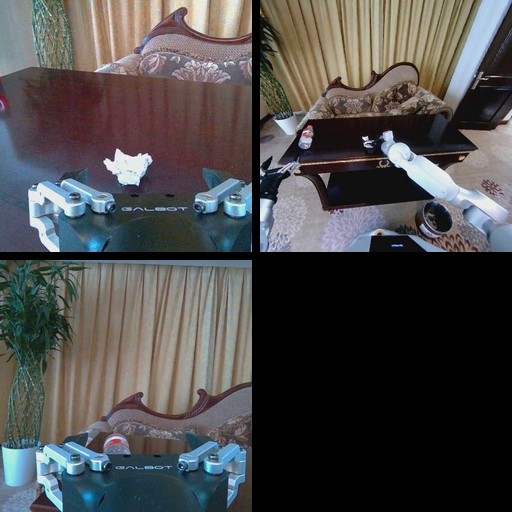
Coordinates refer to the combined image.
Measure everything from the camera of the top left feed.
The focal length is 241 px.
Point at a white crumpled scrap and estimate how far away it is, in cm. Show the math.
Location: (128, 166)
Opposite edges: (123, 184), (128, 155)
Size in the image = √((128 − 123)² + (184 − 155)²) = 29 px
Physical size ≈ 2.7 cm
Distance from the camera = focal length × physical size / size in the image = 241 × 2.7 / 29 = 22.4 cm
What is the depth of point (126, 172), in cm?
22.4
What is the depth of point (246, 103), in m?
0.369
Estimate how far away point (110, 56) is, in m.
2.515
